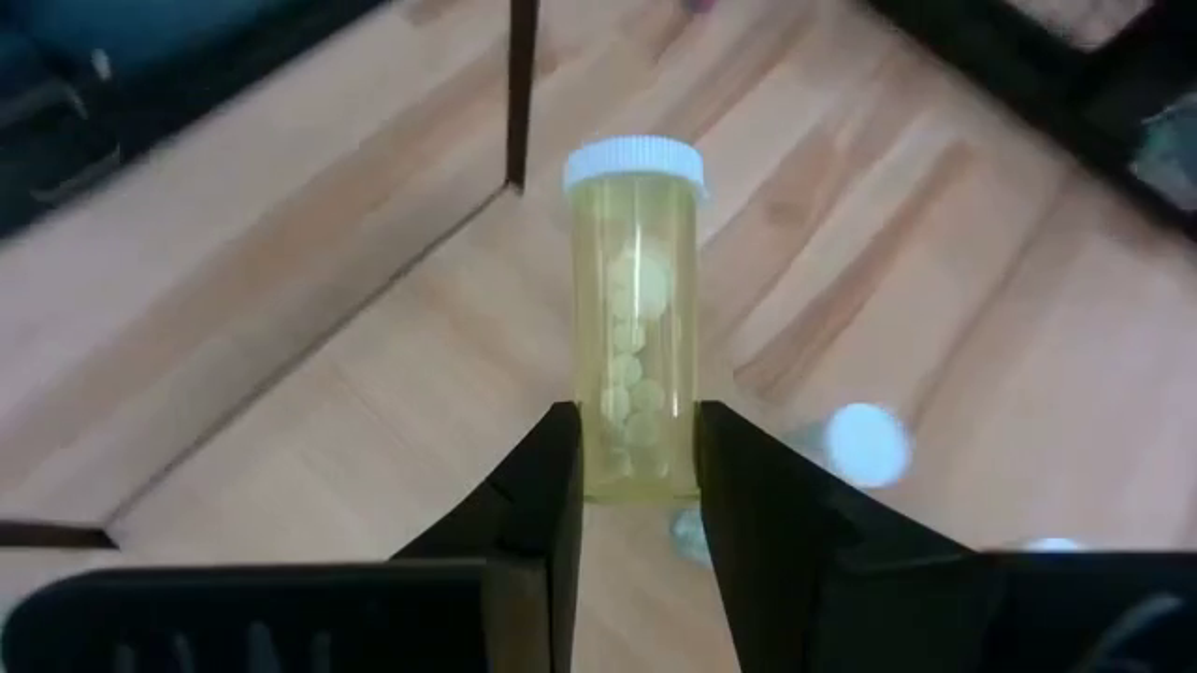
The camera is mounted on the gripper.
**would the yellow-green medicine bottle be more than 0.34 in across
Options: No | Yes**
Yes

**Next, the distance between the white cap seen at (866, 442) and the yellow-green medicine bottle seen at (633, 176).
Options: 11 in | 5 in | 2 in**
5 in

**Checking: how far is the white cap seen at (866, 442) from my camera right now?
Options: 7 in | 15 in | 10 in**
7 in

